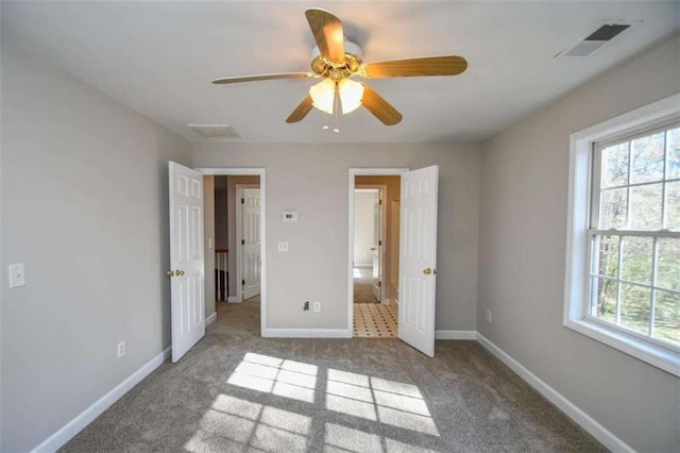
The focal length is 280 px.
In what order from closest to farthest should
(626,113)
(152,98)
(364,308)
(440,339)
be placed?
(626,113) < (152,98) < (440,339) < (364,308)

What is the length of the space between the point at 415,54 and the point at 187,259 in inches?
112

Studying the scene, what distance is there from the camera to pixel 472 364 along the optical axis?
2824 millimetres

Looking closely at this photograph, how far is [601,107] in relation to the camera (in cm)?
184

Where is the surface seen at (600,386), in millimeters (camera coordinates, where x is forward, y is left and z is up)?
(1831, -1698, -1041)

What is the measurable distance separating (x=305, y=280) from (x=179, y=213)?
1576 millimetres

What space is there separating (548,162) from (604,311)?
117cm

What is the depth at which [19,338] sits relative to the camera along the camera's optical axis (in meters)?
1.54

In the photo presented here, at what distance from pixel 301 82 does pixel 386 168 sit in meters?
1.75

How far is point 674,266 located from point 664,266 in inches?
1.6

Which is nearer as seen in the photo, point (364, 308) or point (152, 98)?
point (152, 98)

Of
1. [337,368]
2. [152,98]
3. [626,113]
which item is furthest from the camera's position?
[337,368]

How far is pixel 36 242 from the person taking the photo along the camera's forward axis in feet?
5.35

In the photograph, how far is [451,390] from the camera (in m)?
2.37

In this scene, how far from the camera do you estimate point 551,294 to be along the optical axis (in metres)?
2.27

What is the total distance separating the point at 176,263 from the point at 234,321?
148 centimetres

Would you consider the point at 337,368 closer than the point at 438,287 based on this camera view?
Yes

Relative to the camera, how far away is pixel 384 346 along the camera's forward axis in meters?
3.21

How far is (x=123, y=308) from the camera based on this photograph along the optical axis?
2.32 m

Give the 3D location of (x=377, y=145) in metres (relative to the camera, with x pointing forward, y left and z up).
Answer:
(3.42, -0.46, 0.99)

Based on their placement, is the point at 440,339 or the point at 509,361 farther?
the point at 440,339

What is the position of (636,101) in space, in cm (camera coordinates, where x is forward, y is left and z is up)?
(163, -172, 72)

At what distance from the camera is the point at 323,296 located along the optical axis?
3482 millimetres
